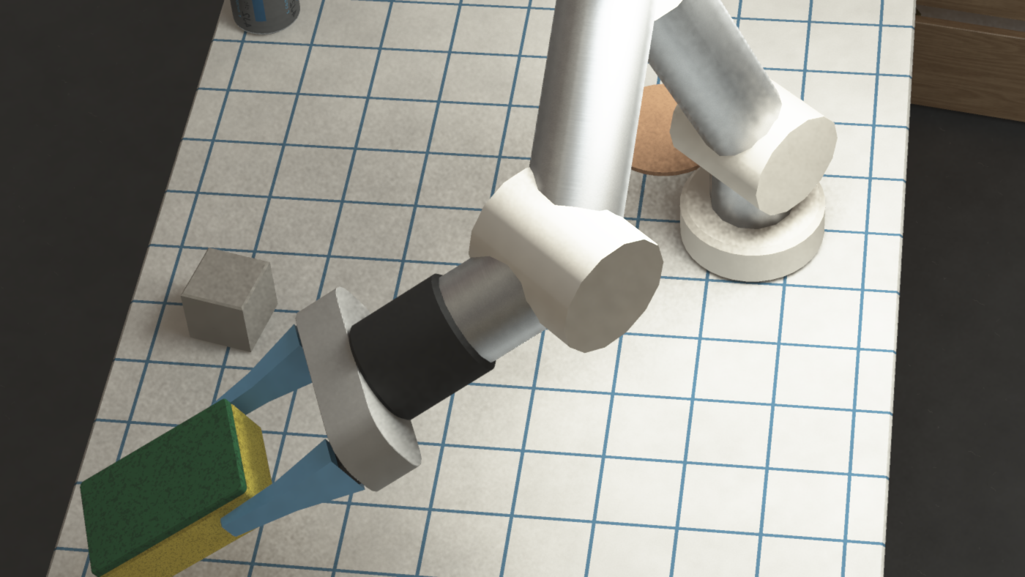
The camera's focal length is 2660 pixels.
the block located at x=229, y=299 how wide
0.07 metres.
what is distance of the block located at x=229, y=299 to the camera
1.83 metres.
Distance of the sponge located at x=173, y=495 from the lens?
1.60 metres.
